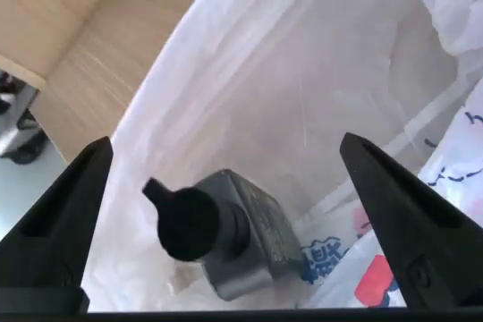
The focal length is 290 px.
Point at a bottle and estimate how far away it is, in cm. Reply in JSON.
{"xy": [224, 226], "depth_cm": 11.6}
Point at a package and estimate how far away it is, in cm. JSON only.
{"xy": [281, 74], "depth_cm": 22.9}
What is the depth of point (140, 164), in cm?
19.4
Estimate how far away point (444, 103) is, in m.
0.197
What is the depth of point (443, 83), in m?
0.201
